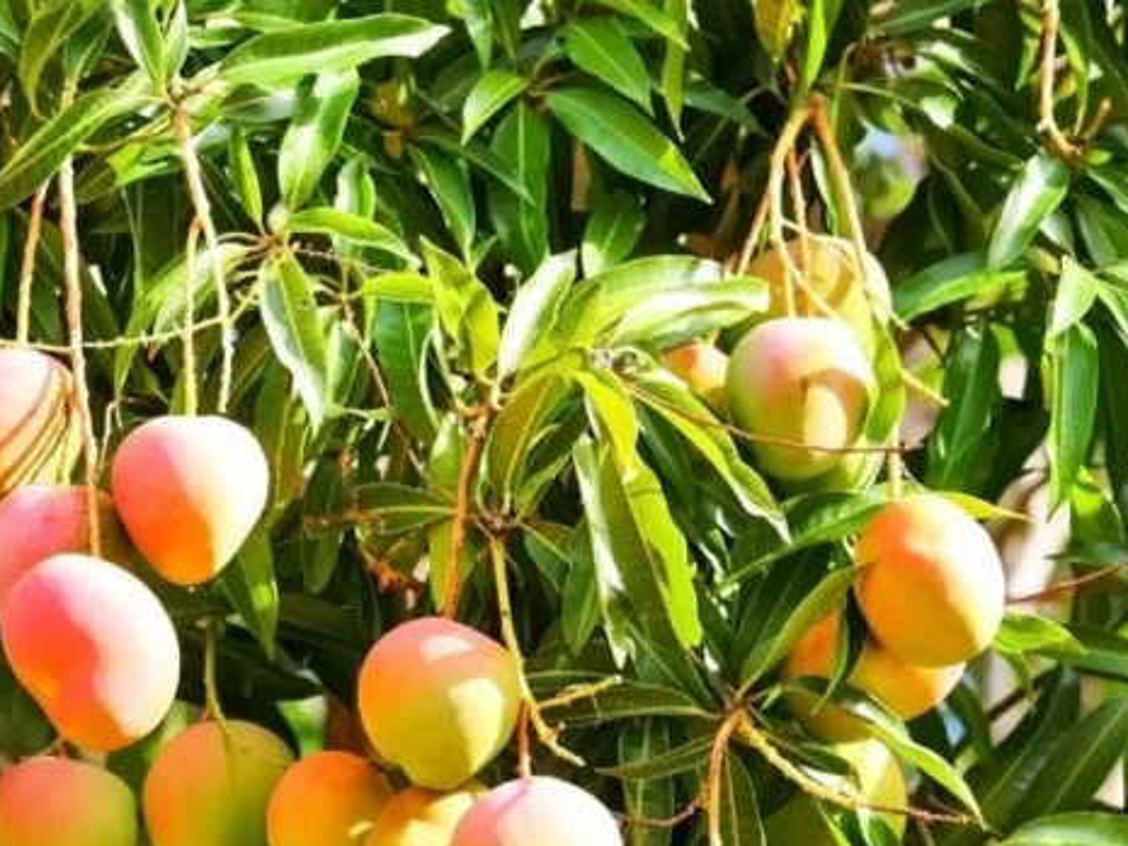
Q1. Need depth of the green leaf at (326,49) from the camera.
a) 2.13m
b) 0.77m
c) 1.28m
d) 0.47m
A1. a

